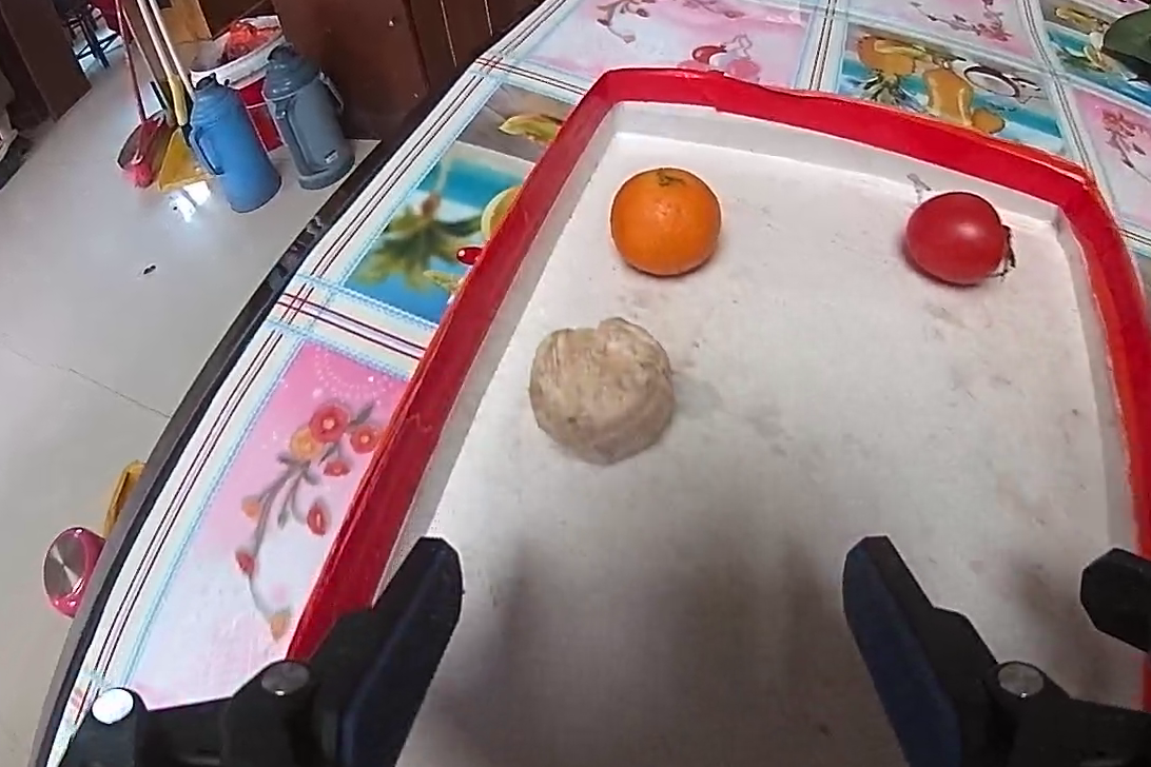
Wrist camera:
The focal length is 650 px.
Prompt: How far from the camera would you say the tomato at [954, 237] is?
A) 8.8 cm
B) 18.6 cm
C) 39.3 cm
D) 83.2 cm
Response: B

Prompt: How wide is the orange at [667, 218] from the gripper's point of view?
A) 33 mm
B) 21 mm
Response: A

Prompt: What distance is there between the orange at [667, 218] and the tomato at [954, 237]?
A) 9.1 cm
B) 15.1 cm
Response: A

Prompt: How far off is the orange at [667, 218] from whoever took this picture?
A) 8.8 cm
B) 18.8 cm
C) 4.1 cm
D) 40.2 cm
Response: B

